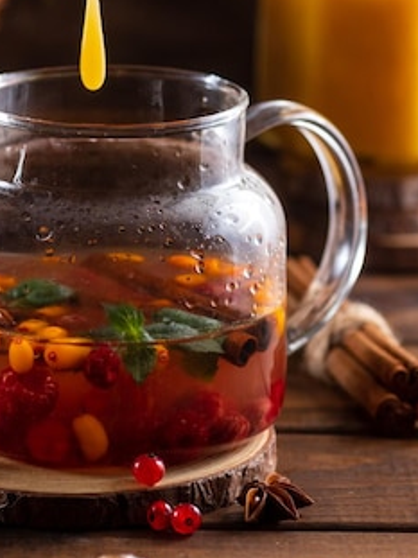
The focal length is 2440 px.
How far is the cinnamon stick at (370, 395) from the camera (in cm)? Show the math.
Endpoints: (325, 359), (412, 431)
Real size ≈ 4.0 cm
Apparent size = √((412 − 325)² + (431 − 359)²) = 113 px
Depth = focal length × real size ÷ apparent size = 2440 × 4.0 ÷ 113 = 86.4 cm
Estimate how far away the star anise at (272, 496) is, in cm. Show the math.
Endpoints: (240, 502), (313, 502)
Real size ≈ 2.3 cm
Apparent size = 313 − 240 = 73 px
Depth = focal length × real size ÷ apparent size = 2440 × 2.3 ÷ 73 = 76.9 cm
